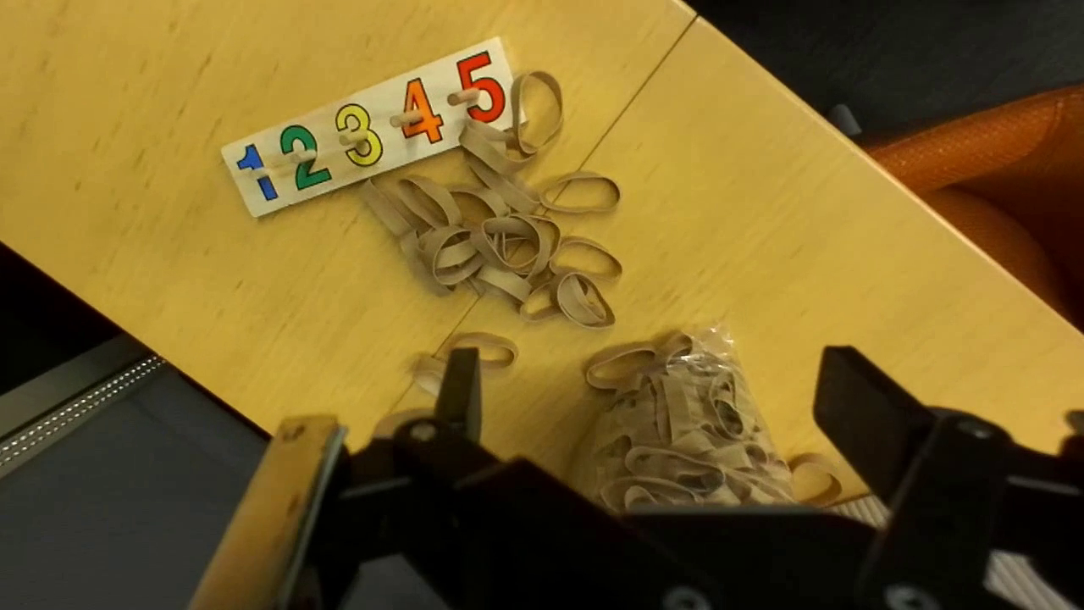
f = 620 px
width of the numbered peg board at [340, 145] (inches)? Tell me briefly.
The span of the numbered peg board at [340, 145] from edge to edge is 2 in.

